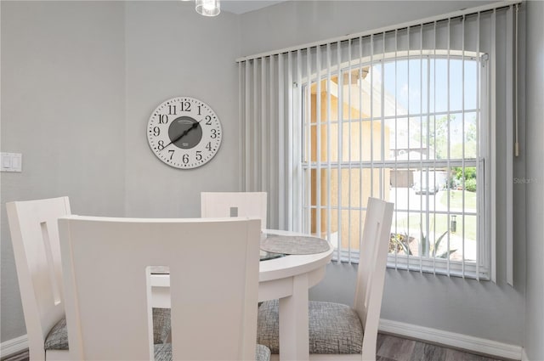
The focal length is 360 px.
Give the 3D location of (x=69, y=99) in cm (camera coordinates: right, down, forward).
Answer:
(-146, -58, 257)

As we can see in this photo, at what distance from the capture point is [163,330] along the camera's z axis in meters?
1.46

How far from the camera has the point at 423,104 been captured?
2418 mm

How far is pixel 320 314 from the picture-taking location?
1508mm

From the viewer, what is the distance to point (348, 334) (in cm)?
138

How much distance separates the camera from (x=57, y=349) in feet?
4.26

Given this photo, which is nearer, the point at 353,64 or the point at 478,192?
the point at 478,192

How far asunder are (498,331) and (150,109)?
2.99m

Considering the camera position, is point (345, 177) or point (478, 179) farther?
point (345, 177)

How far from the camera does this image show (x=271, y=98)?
301cm

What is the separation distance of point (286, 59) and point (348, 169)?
1068 mm

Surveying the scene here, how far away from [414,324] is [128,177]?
2.45m

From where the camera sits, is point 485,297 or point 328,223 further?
point 328,223

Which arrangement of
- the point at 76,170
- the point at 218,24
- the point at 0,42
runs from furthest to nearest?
the point at 218,24 → the point at 76,170 → the point at 0,42

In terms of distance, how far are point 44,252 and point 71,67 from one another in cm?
167

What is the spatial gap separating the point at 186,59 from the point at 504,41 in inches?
93.2

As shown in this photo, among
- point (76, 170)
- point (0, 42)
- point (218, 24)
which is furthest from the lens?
point (218, 24)

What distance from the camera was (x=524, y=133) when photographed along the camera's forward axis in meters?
2.09

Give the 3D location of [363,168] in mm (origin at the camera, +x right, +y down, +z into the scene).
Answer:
(686, -89, 2672)

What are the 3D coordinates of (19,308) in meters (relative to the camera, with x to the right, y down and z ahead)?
(-1.63, 0.83, 2.30)

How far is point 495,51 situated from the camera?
218 cm

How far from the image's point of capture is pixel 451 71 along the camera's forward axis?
234 centimetres

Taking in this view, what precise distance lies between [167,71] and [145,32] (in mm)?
359
